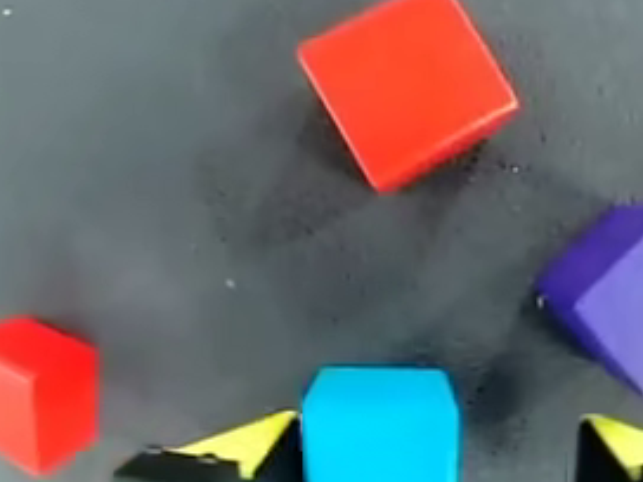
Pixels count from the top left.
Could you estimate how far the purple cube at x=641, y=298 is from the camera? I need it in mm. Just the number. 76
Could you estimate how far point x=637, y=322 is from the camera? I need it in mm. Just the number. 77
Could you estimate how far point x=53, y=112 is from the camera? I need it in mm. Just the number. 128
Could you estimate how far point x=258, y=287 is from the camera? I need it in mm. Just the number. 120
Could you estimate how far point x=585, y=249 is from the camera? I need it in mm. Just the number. 98
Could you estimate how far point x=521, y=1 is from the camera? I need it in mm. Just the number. 106
